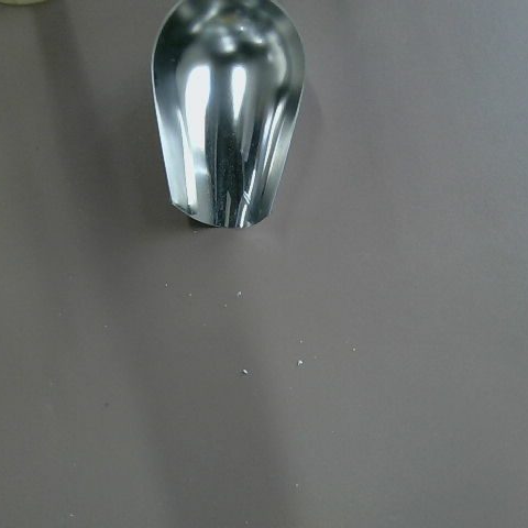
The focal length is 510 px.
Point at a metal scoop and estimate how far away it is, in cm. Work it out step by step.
Position in the image: (228, 109)
Opposite edges: (156, 114), (297, 114)
Apparent size = 297 − 156 = 141 px
Real size ≈ 8.9 cm
Depth = focal length × real size / apparent size = 510 × 8.9 / 141 = 32.2 cm
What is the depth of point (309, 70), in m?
0.344
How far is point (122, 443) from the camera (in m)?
0.371
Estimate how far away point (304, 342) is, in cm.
35.3
